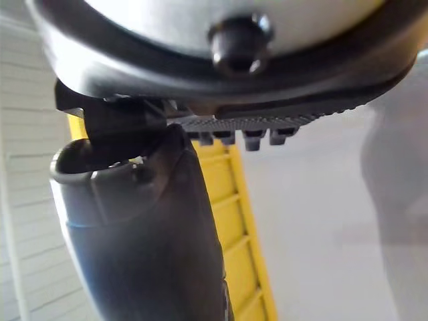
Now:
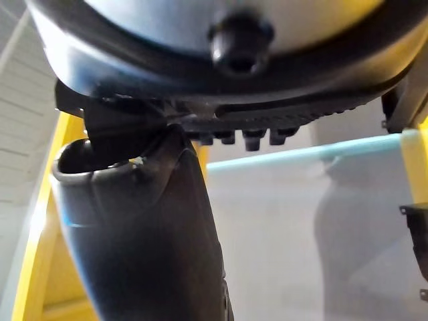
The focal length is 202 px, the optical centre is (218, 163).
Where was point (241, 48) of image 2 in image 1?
on the gripper
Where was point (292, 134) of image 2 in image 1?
on the gripper
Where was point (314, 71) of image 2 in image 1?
on the gripper
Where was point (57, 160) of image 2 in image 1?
on the gripper
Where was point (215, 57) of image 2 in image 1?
moved
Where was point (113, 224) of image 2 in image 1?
moved
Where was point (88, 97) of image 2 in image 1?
on the gripper
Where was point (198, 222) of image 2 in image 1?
on the gripper
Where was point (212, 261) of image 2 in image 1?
on the gripper
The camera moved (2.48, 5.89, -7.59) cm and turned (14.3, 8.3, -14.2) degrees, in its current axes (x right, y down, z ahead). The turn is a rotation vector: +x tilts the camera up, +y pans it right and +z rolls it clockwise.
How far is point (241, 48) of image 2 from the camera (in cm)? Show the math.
In image 1: it moves with the camera, so can't triangulate
Depth by eye ≈ 4.9 cm
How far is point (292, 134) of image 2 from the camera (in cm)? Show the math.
In image 1: it moves with the camera, so can't triangulate
Depth by eye ≈ 8.9 cm
